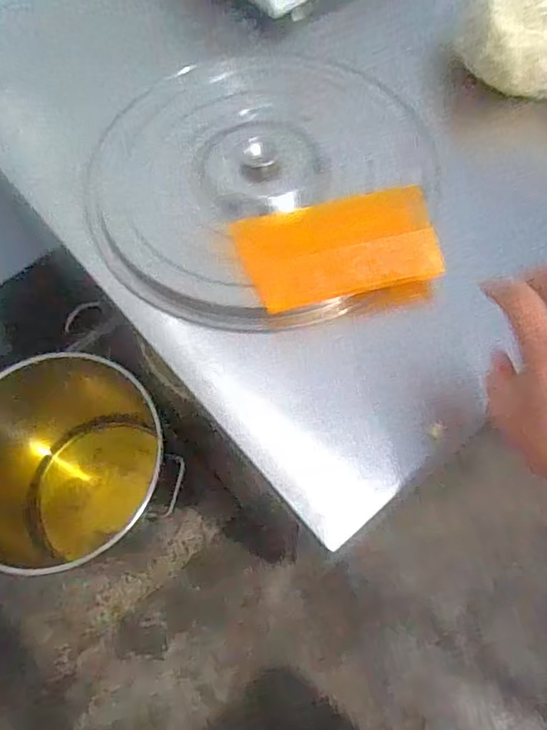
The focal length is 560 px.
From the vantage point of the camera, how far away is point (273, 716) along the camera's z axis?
112.5 centimetres

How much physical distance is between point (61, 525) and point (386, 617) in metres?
0.729

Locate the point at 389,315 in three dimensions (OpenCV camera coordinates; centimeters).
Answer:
(10.6, -4.6, 51.7)

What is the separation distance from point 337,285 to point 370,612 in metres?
0.882

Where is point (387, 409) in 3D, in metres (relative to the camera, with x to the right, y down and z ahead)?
(0.101, 0.040, 0.498)

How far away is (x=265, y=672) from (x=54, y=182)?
101.8cm

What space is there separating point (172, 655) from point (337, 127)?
105.9 centimetres

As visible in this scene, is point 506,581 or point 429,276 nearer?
point 429,276

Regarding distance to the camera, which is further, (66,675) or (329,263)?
(66,675)

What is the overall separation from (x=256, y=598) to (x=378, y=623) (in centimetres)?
25.7

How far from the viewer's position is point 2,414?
113.9 cm

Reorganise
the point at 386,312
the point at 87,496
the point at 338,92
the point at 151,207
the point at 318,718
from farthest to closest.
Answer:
the point at 87,496
the point at 318,718
the point at 338,92
the point at 151,207
the point at 386,312

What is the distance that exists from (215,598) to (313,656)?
0.234m

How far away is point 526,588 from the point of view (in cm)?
117.8

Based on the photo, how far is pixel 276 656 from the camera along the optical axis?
3.803 ft

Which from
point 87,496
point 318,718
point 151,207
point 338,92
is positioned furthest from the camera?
point 87,496

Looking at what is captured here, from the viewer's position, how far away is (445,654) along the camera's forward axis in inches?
45.18

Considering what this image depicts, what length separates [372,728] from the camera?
1094 millimetres

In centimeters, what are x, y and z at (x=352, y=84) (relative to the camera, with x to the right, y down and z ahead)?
(9.1, -32.5, 65.1)

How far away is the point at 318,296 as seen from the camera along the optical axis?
0.526 metres

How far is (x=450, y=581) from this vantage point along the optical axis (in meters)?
1.190

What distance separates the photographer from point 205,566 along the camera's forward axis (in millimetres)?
1217
